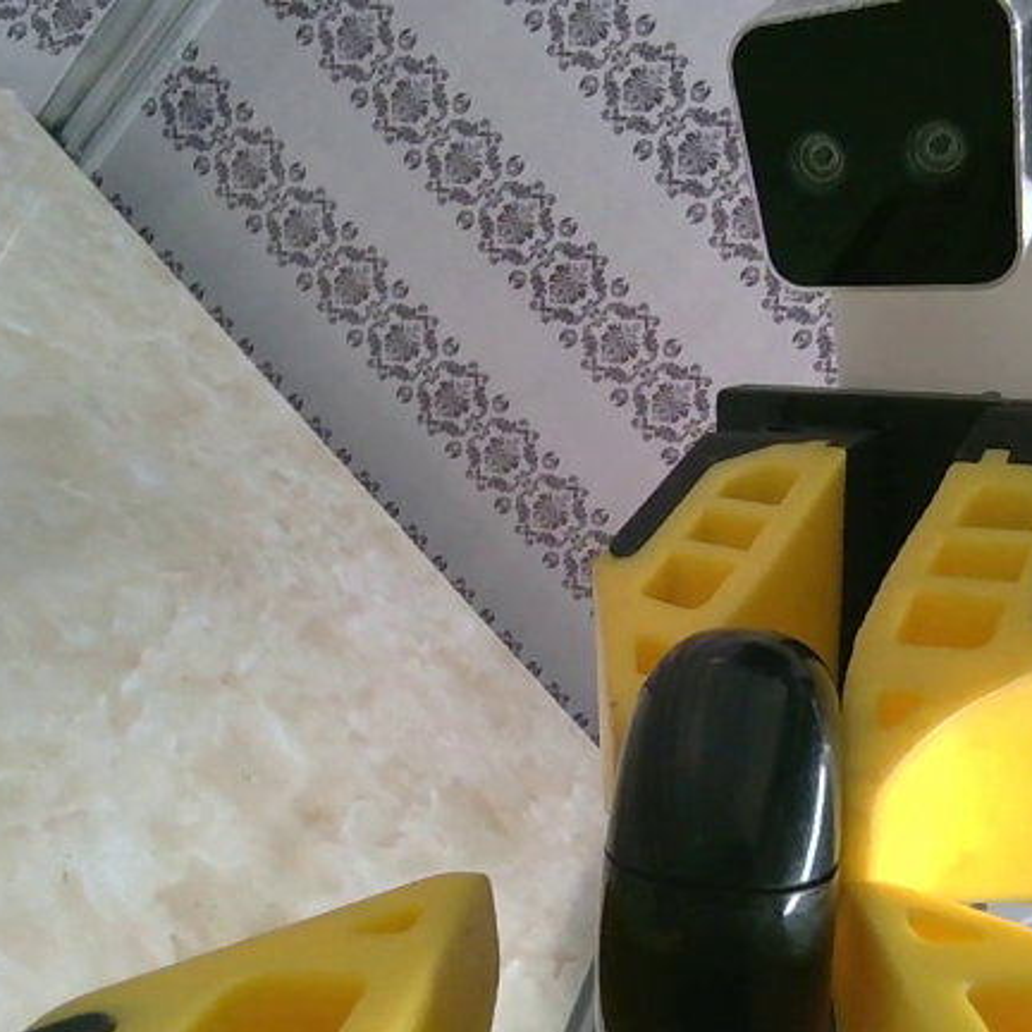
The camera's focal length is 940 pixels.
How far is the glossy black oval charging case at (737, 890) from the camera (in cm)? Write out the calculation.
Physical size ≈ 2.0 cm
Endpoints: (604, 882), (835, 896)
Apparent size = √((835 − 604)² + (896 − 882)²) = 231 px
Distance = focal length × physical size ÷ apparent size = 940 × 2.0 ÷ 231 = 8.1 cm
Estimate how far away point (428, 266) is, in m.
0.73
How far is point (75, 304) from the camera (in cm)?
57.6
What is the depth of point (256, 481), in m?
0.60
